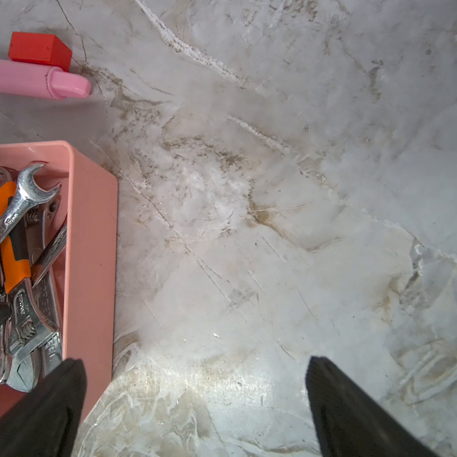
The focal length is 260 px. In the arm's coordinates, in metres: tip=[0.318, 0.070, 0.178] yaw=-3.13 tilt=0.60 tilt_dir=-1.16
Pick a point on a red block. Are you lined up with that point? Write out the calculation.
Red block: at (37, 48)
Spot straight below the gripper: (241, 292)
Offset right in the image ~ -0.214 m
Offset up in the image ~ 0.237 m
Image right, in the arm's axes = (cos(yaw), sin(yaw)) = (cos(-3.13), sin(-3.13)) = (-1.000, -0.012)
Image up, in the arm's axes = (-sin(yaw), cos(yaw)) = (0.012, -1.000)
Move = offset right * image right + offset up * image up = -0.214 * (-1.000, -0.012) + 0.237 * (0.012, -1.000) = (0.217, -0.234) m
Target = tip + move = (0.318, 0.070) + (0.217, -0.234) = (0.535, -0.164) m
Distance to move = sqrt(0.217**2 + (-0.234)**2) = 0.319 m
Lined up (within 0.02 m)? 0.319 >= 0.02, so no
